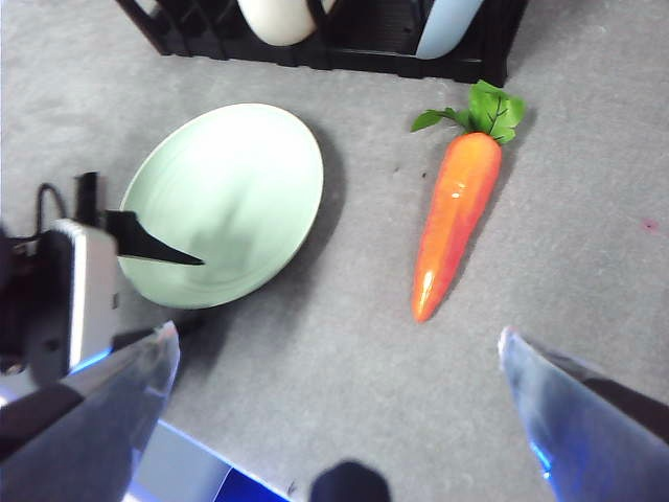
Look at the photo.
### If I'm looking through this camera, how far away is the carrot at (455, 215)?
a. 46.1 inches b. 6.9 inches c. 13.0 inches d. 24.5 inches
c

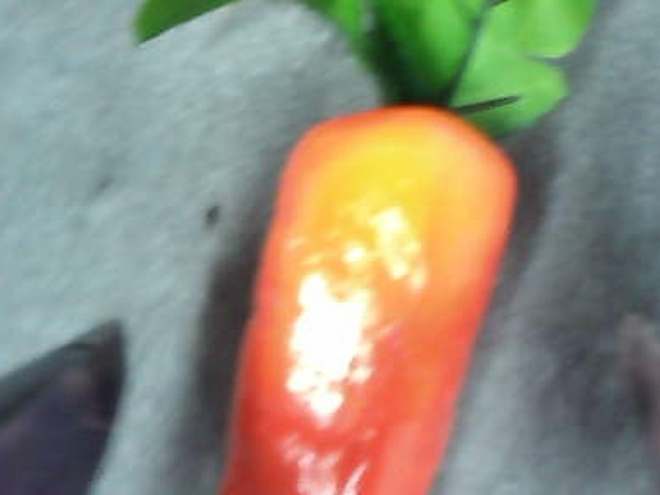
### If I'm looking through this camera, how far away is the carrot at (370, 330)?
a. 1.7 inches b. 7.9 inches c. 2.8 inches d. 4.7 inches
d

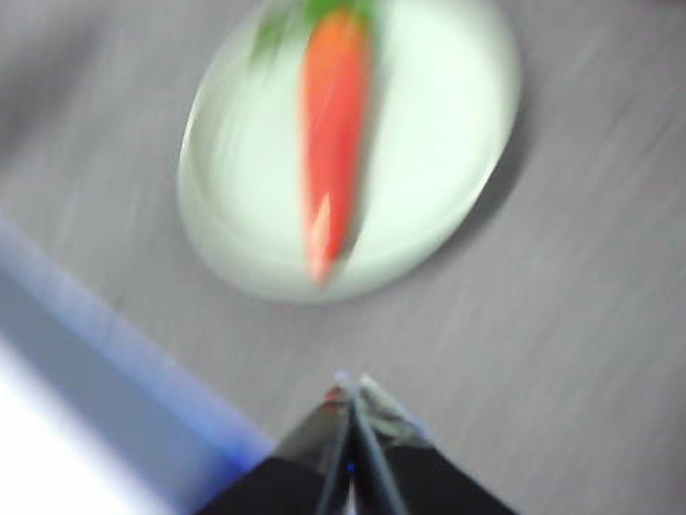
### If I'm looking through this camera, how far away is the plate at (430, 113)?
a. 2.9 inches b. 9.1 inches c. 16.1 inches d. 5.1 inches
c

